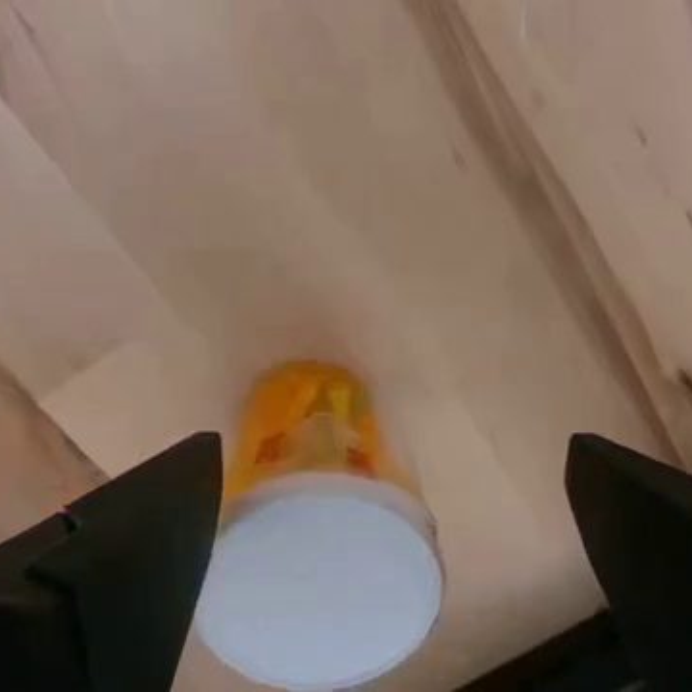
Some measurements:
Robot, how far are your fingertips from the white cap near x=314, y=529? 20 mm.
